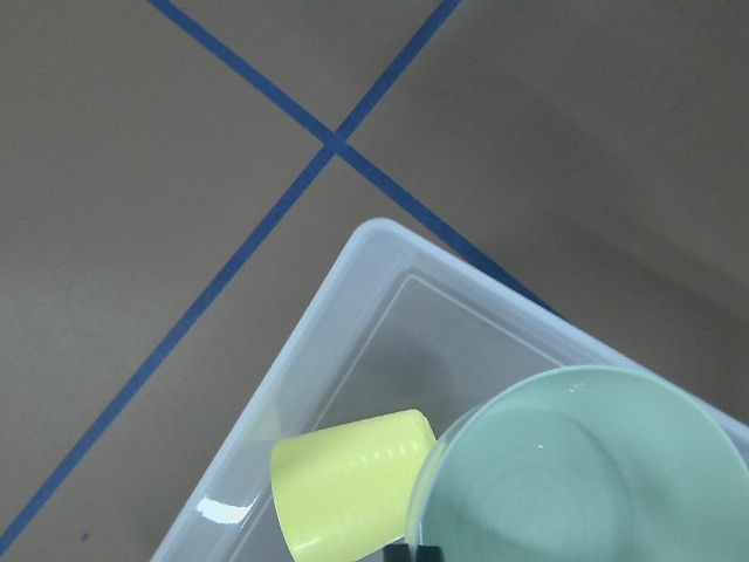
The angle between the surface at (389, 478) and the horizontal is 24°.
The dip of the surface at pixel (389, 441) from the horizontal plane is 45°.
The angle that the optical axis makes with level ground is 79°.
